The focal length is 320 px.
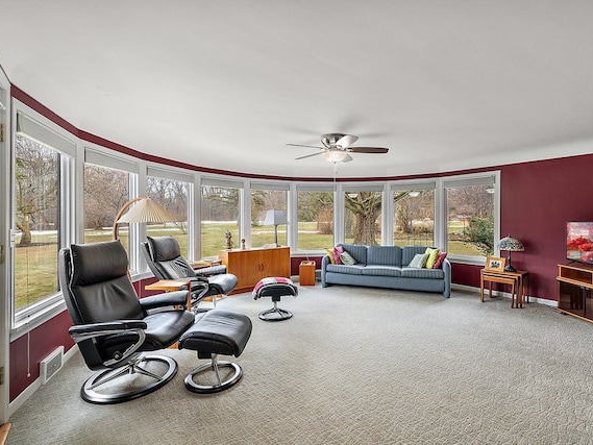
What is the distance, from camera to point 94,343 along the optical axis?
7.31ft

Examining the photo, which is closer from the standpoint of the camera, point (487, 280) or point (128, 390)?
point (128, 390)

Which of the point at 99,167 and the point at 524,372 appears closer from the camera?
the point at 524,372

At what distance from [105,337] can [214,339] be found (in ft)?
2.40

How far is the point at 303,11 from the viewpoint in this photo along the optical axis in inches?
63.1

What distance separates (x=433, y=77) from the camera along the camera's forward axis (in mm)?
2314

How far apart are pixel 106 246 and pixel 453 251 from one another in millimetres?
5676

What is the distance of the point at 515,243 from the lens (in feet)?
15.5

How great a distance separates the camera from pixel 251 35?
1837mm

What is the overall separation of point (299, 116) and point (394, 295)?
3551mm

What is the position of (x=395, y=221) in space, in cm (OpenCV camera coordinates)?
(214, -2, 676)

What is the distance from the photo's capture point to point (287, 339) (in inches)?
138

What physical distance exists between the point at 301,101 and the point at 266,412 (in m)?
2.47

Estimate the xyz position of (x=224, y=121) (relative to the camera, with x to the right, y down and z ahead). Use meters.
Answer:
(-0.76, -1.08, 3.44)

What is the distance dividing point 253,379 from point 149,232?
3119 millimetres

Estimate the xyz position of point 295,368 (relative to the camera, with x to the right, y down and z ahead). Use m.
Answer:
(0.00, 1.29, 2.82)

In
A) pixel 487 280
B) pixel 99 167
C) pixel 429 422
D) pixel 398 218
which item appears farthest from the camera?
pixel 398 218

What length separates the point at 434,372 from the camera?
2667 mm

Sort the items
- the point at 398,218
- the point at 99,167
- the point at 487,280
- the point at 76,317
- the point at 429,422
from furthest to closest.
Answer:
the point at 398,218 > the point at 487,280 > the point at 99,167 > the point at 76,317 > the point at 429,422

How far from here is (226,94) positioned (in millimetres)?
2706

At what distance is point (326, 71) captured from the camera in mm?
2252

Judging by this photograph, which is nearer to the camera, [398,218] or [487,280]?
[487,280]

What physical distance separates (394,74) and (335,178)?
456 cm
